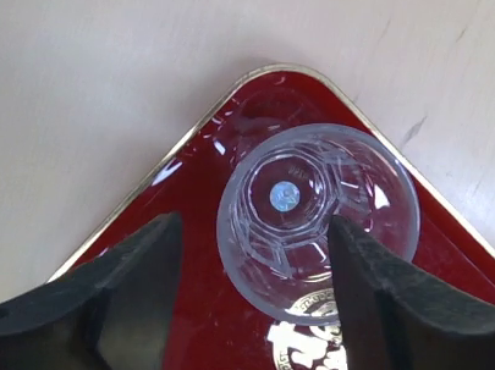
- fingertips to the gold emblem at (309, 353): 10.8 cm
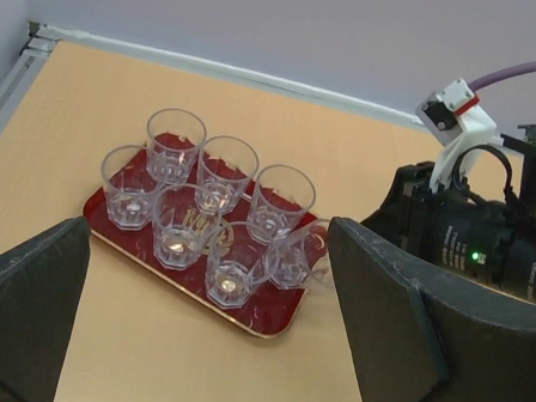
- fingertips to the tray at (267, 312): 33.4 cm
